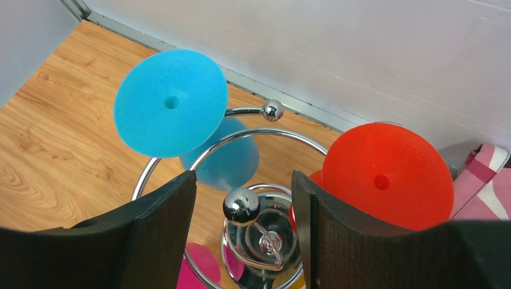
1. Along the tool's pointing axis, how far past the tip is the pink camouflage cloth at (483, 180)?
8.1 centimeters
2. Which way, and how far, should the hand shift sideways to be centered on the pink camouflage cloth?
right 27.6 centimeters
